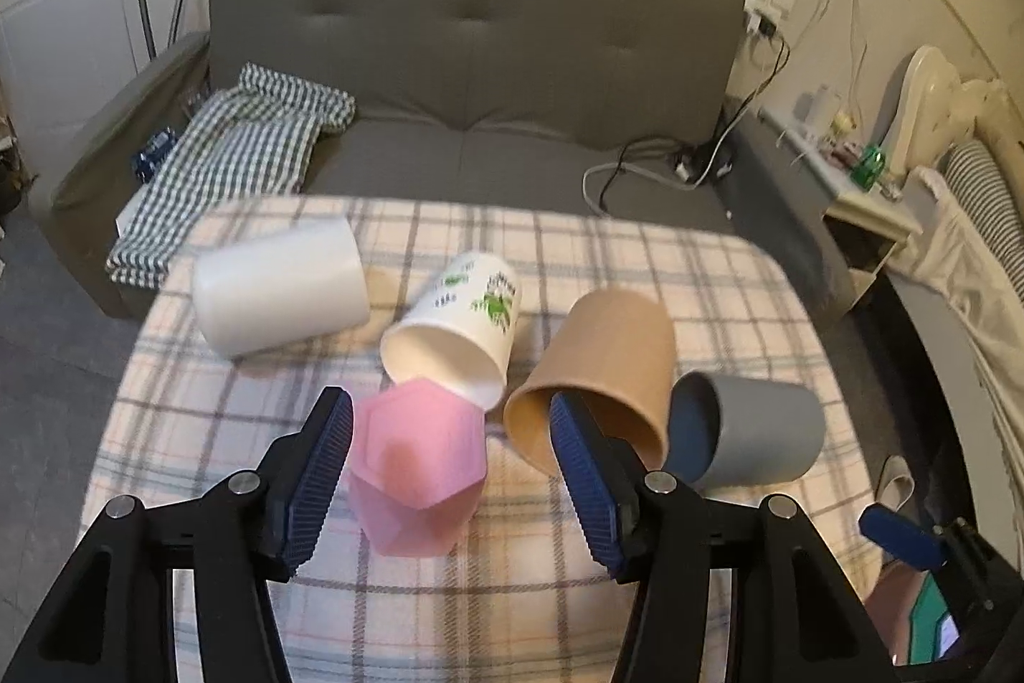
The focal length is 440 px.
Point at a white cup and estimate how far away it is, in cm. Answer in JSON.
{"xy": [456, 336], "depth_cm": 21.6}
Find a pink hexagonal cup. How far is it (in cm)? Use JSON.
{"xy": [416, 465], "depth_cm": 13.9}
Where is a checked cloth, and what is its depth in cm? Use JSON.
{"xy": [500, 630], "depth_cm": 16.9}
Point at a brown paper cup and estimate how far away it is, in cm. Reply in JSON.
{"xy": [615, 349], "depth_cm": 19.6}
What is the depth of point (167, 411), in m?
0.226
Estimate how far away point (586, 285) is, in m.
0.333
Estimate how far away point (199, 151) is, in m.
0.643
